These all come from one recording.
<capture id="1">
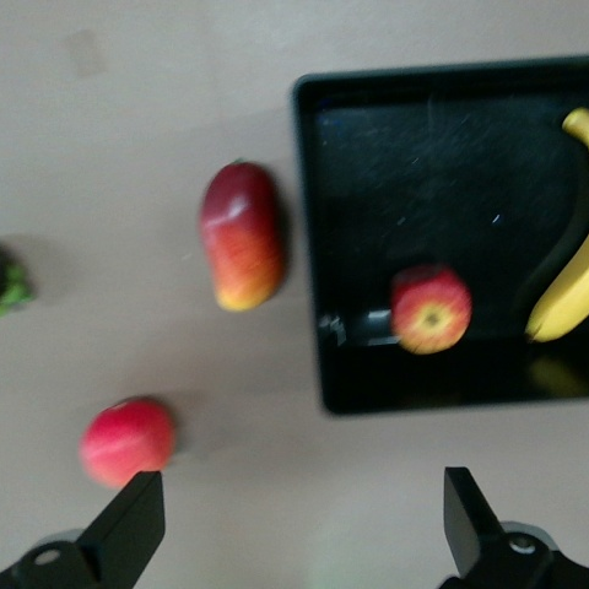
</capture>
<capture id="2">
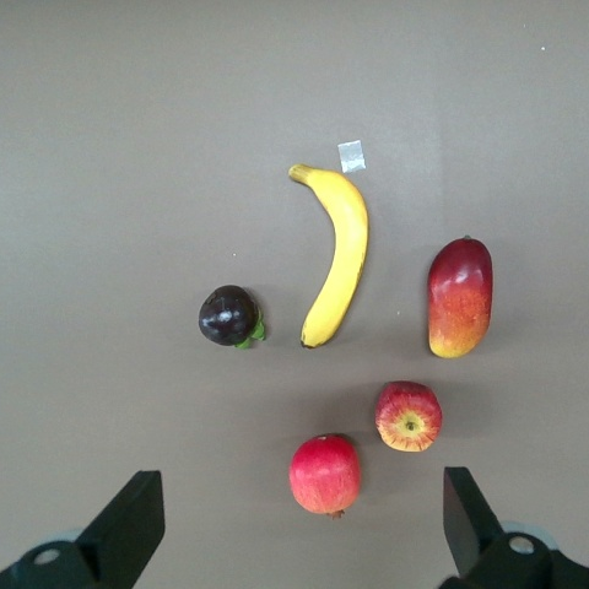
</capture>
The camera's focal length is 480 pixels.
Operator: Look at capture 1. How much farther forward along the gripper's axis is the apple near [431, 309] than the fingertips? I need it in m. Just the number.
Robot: 0.210
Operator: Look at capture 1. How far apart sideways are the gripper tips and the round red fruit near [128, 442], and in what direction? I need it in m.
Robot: left: 0.177
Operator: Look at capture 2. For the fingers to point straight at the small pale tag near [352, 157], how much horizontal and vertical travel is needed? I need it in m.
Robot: right: 0.027, up: 0.180
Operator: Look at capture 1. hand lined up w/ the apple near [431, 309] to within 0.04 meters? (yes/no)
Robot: No
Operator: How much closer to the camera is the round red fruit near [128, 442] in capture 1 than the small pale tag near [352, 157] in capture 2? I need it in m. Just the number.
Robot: 0.071
